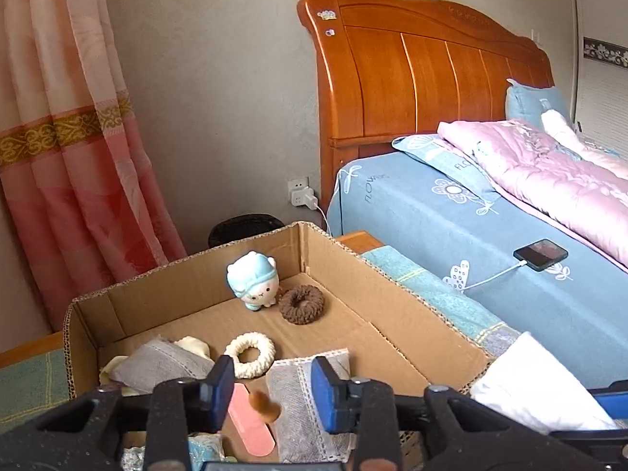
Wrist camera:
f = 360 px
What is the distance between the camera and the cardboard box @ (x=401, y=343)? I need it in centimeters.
Depth: 28 cm.

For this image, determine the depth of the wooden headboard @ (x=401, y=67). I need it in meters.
Depth: 1.06 m.

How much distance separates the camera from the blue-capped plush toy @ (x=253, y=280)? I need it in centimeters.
Its depth is about 33 cm.

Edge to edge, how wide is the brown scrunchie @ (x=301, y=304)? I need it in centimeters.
Around 4 cm, I'd say.

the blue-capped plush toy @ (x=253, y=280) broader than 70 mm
nope

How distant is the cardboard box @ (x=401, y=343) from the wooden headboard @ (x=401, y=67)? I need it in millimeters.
Looks like 1170 mm.

